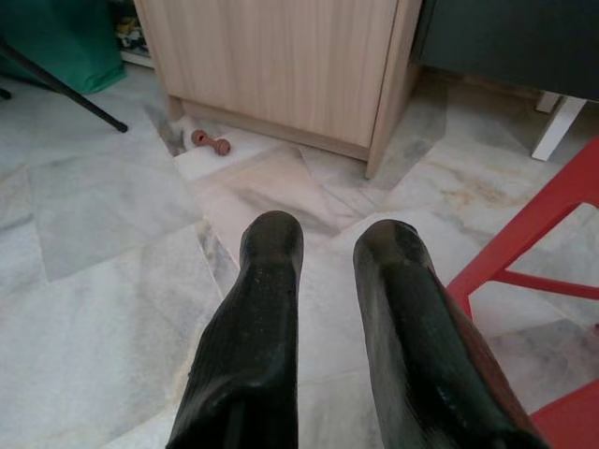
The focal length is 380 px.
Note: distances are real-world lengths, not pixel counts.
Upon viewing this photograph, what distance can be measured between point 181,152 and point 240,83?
0.23 m

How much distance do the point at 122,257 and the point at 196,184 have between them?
22.8cm

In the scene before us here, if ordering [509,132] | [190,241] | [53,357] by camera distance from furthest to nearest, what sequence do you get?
[509,132]
[190,241]
[53,357]

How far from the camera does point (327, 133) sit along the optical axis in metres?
0.83

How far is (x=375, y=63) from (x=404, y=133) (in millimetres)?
357

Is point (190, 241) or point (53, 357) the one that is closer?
point (53, 357)

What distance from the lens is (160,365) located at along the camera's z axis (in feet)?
1.98

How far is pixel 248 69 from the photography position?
2.619 feet

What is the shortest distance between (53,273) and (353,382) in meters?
0.58

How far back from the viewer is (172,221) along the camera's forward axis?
0.79 metres

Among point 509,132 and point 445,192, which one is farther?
point 509,132

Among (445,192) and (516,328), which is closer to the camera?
(516,328)

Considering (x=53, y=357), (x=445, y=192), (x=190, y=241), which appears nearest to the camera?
(x=53, y=357)

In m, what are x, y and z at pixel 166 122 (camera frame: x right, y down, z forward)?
(-0.365, -0.271, 1.006)

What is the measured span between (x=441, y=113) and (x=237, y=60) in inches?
23.55

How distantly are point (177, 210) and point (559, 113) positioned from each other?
2.879ft

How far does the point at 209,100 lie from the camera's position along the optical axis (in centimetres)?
90.3

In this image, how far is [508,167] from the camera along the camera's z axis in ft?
3.04

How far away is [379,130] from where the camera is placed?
30.43 inches

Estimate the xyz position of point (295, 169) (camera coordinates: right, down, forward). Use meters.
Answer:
(-0.017, -0.128, 0.901)

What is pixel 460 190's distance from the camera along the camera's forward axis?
0.87 m

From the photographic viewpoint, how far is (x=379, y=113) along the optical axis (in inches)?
29.40

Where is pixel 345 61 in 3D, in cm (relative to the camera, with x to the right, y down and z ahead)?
(8.0, -30.1, 69.8)
